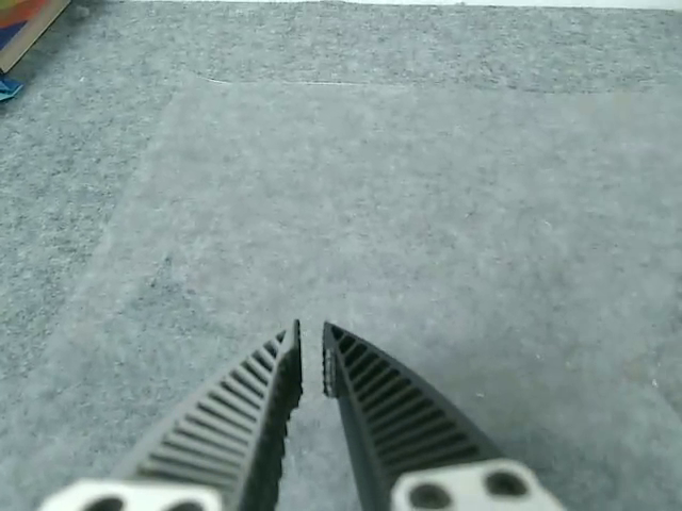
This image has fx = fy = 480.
Camera-to-point (84, 184) range? Spell it out.
Two hundred ninety-eight millimetres.

Depth difference? point (487, 229) vs. point (385, 455). Spell it out.
One hundred eighty-one millimetres.

What distance is point (268, 182) from the camera at? Spell it out.
Two hundred ninety-one millimetres.

Does the camera see point (379, 339) at a greater distance than point (304, 188)? Yes or no?
No.

